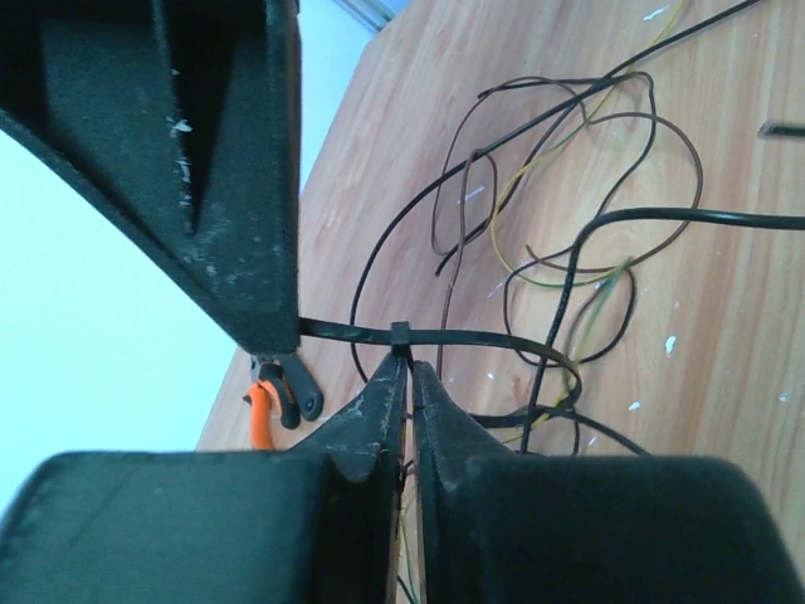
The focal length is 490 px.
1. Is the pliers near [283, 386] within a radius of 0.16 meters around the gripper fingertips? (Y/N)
N
